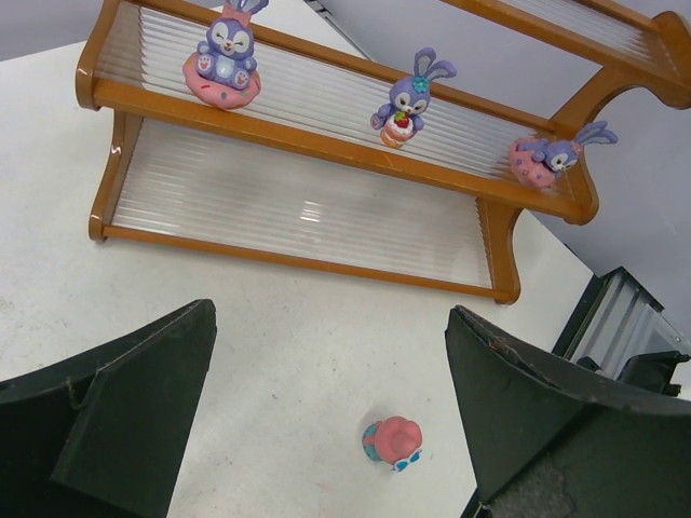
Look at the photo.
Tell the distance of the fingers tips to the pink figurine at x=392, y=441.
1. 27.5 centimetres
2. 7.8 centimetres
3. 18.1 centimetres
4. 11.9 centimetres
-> 1. 27.5 centimetres
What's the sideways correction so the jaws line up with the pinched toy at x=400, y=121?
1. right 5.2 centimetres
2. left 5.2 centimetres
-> 1. right 5.2 centimetres
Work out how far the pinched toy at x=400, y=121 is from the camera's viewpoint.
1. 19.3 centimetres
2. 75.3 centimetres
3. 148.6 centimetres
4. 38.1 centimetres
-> 4. 38.1 centimetres
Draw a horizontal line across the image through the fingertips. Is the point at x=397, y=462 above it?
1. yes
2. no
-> 2. no
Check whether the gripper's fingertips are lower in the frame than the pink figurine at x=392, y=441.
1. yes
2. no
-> 2. no
